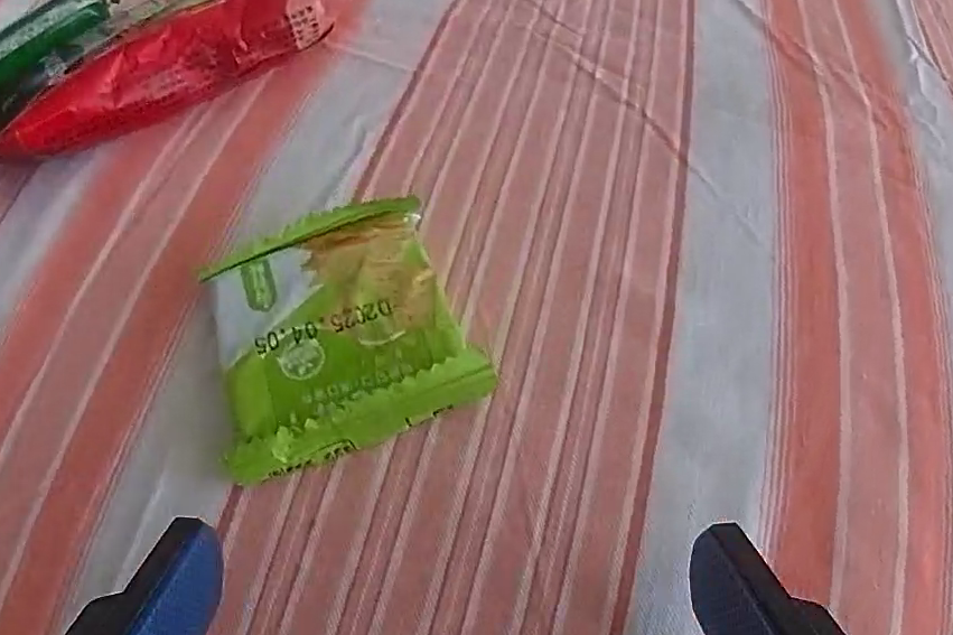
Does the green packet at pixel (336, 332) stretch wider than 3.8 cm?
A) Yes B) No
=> A
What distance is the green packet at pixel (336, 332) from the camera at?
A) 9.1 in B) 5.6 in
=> B
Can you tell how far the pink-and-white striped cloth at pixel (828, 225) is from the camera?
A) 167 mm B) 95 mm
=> A
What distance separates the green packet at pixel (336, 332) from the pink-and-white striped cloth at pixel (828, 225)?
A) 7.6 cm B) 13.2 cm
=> B
